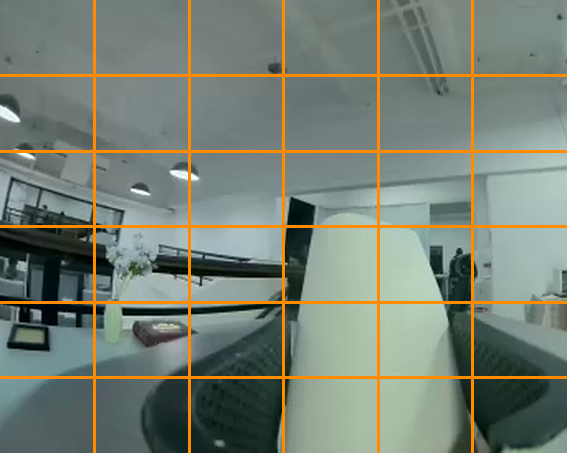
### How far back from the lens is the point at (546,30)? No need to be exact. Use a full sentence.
The distance from the camera to the point at (546,30) is 3 feet.

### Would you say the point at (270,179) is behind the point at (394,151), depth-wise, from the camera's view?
yes

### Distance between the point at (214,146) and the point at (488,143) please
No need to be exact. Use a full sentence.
The point at (488,143) lies at a distance from the point at (214,146) of about 17 feet.

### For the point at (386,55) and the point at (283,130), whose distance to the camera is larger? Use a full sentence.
Comparing how far the point at (386,55) and the point at (283,130) are from the camera, the farther is the point at (283,130).

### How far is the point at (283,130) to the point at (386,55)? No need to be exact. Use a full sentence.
The distance separating the point at (283,130) and the point at (386,55) is roughly 7 feet.

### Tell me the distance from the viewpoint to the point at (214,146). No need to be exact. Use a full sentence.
Seen from the camera, the point at (214,146) lies at a depth of 18 feet.

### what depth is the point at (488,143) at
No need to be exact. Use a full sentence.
Looking through the camera, the point at (488,143) is about 7 feet away.

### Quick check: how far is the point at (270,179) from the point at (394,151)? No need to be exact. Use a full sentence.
Taking depth into account, the point at (270,179) and the point at (394,151) are 7 feet apart.

